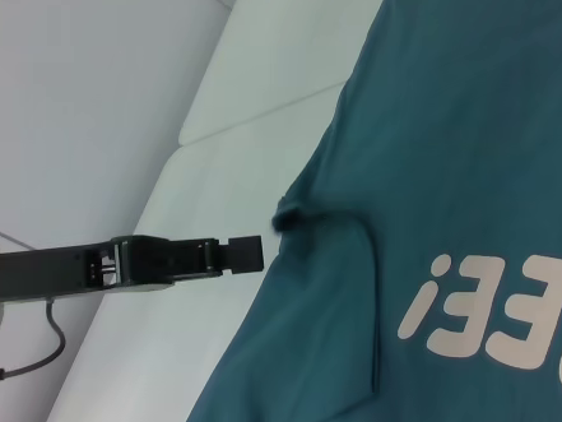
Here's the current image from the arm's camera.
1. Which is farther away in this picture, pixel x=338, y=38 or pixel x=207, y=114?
pixel x=207, y=114
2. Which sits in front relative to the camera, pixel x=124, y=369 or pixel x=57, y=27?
pixel x=124, y=369
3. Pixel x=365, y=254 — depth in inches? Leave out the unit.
19.0
